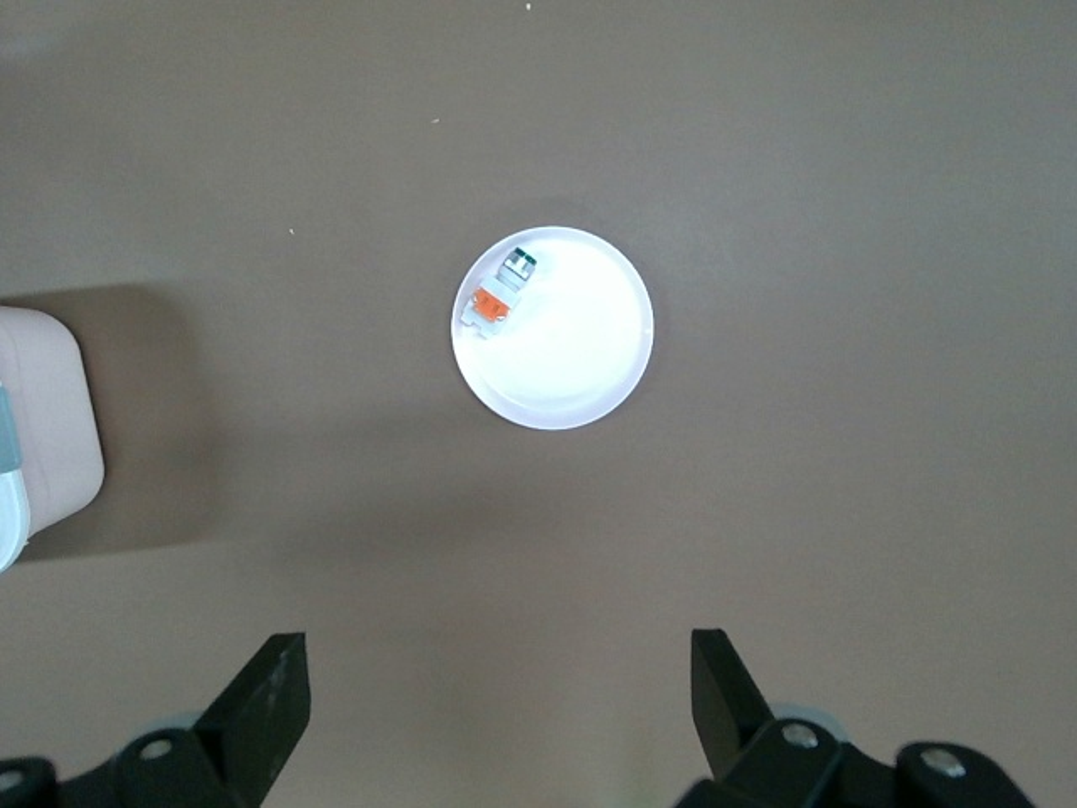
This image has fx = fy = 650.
**Range to the white dish at x=554, y=329, in millimetres? Leave out the unit.**
607

**Determine whether the white dish at x=554, y=329 is narrower than 300 mm. Reply YES or NO.**
YES

